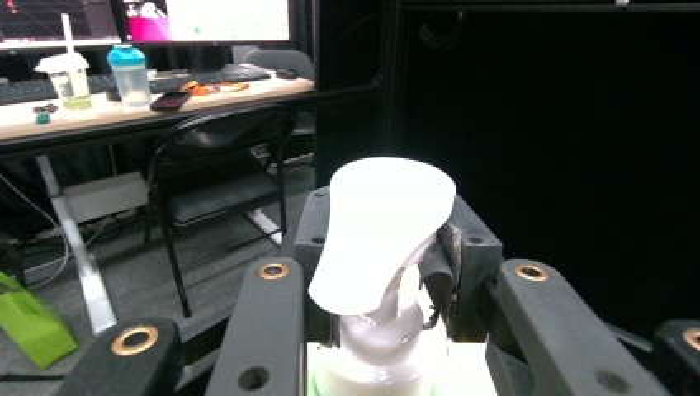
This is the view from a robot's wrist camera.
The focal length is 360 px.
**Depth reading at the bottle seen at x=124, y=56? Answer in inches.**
37.3 inches

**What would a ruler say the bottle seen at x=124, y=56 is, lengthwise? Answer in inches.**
6.2 inches

